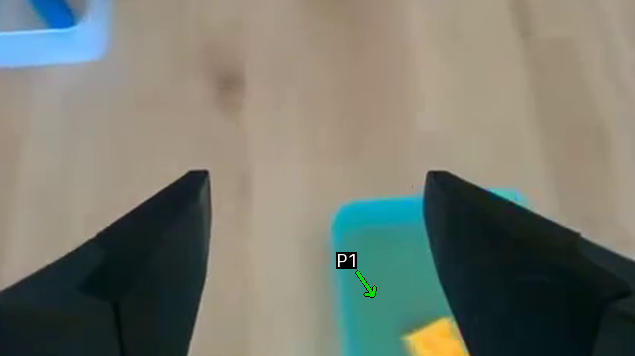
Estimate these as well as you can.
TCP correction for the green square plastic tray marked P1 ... right 7.4 cm, down 19.8 cm
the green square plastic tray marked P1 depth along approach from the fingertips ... 21.0 cm
